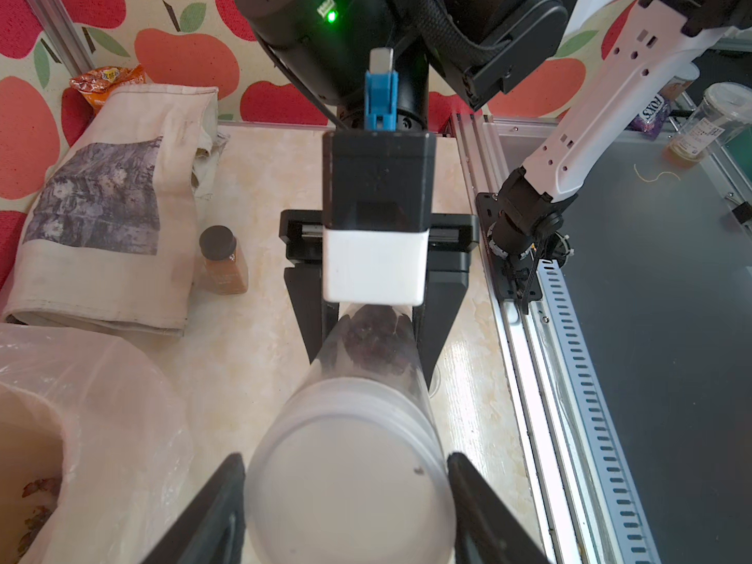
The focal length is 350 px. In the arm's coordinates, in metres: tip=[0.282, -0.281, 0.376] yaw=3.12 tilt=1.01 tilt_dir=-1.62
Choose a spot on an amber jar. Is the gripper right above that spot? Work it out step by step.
Amber jar: pixel (217, 241)
Where the gripper would land: (333, 485)
Gap right in the picture ≈ -0.152 m
Gap up in the picture ≈ 0.249 m
Picture right, in the arm's axes = (cos(yaw), sin(yaw)) = (cos(3.12), sin(3.12)) = (-1.000, 0.022)
Picture up, in the arm's axes = (-sin(yaw), cos(yaw)) = (-0.022, -1.000)
Move = gap right · picture right + gap up · picture up = -0.152 · (-1.000, 0.022) + 0.249 · (-0.022, -1.000) = (0.147, -0.252) m
Goal = tip + move = (0.282, -0.281) + (0.147, -0.252) = (0.429, -0.533) m
Distance to move = √(0.147² + (-0.252)²) = 0.292 m
Lined up (within 0.02 m)? 0.292 ≥ 0.02, so no
